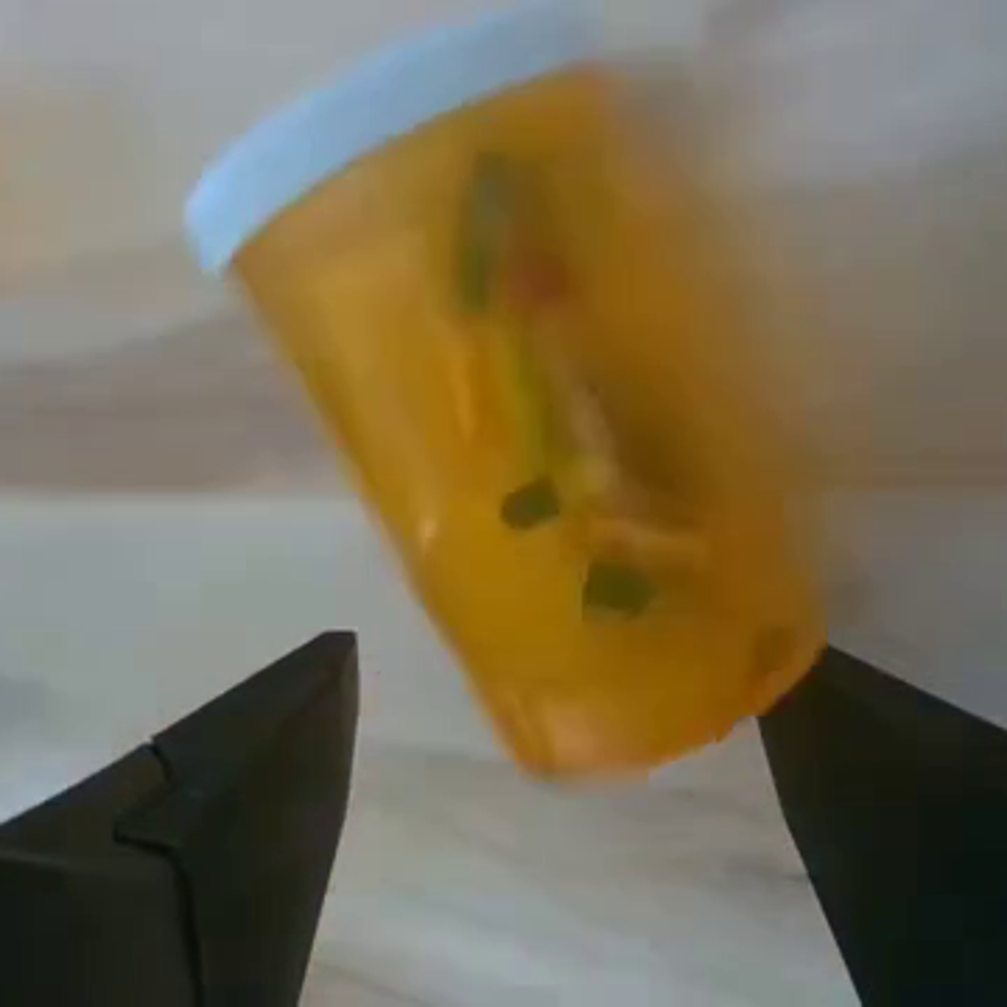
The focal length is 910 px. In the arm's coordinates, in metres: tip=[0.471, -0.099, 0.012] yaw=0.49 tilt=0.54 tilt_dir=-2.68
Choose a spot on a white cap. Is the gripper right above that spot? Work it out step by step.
White cap: pixel (465, 60)
Going straight down, the gripper lands at: (562, 667)
Error right in the image ≈ -0.023 m
Error up in the image ≈ 0.069 m
Image right, in the arm's axes = (cos(yaw), sin(yaw)) = (cos(0.49), sin(0.49)) = (0.882, 0.471)
Image up, in the arm's axes = (-sin(yaw), cos(yaw)) = (-0.471, 0.882)
Move = error right × image right + error up × image up = -0.023 × (0.882, 0.471) + 0.069 × (-0.471, 0.882) = (-0.053, 0.050) m
Goal = tip + move = (0.471, -0.099) + (-0.053, 0.050) = (0.418, -0.049) m
Length of the move = √((-0.053)² + 0.050²) = 0.073 m
Lined up (within 0.02 m)? 0.073 ≥ 0.02, so no
